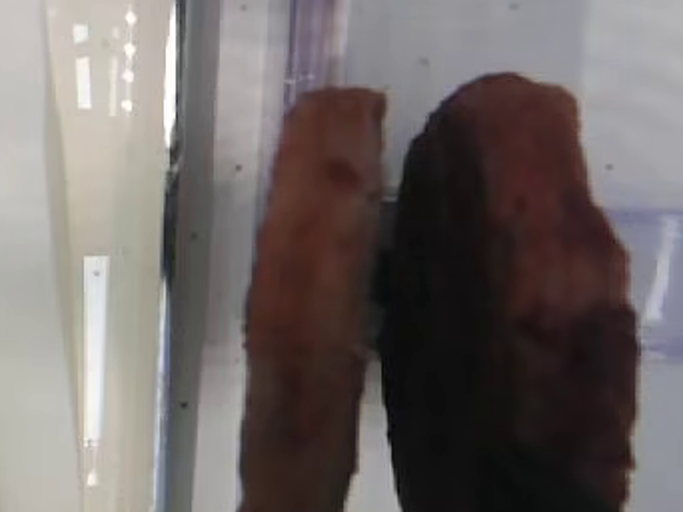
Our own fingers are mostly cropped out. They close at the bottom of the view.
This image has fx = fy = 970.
**Question:** In the wrist camera, up or down from the end effector centerline, how far is the outer patty at (510, 303)?
**Answer:** Up: 2.3 cm

**Question:** left or right of the gripper, the outer patty at (510, 303)?
**Answer:** Right

